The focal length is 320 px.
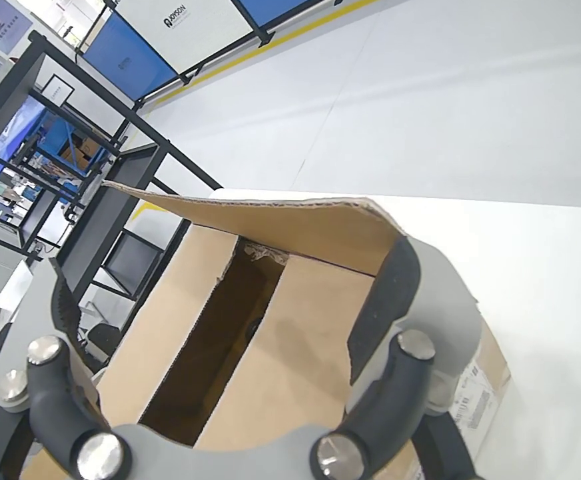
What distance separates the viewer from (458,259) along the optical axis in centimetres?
35.5

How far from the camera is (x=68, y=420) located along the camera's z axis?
0.06m

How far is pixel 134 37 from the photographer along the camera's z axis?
2.98 metres

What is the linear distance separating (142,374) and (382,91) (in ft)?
5.26

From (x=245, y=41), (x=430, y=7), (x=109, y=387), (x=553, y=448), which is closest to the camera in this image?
(x=553, y=448)

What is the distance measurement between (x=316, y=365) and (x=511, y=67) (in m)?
1.46

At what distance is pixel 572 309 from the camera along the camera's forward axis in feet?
0.94

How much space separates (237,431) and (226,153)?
2134 mm

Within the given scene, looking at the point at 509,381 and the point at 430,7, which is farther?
the point at 430,7

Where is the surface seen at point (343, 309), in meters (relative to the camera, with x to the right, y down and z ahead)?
(0.032, 0.047, 0.216)

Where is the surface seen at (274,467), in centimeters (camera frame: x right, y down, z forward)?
(-0.3, 4.3, 6.1)

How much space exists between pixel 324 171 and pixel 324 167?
2.2cm

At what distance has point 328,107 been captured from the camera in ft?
5.72

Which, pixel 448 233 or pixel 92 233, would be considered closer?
pixel 448 233

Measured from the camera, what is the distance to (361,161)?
4.695ft

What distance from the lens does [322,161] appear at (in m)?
1.57

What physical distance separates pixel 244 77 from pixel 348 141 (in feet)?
5.11

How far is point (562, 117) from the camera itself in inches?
40.82

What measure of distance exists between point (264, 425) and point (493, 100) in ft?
4.51

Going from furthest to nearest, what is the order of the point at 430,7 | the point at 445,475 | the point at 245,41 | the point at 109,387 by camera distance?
1. the point at 245,41
2. the point at 430,7
3. the point at 109,387
4. the point at 445,475

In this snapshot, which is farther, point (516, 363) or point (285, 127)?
point (285, 127)

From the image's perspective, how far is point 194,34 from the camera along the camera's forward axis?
2.85 metres

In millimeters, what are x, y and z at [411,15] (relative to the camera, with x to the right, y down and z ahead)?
(641, -1168, 1718)
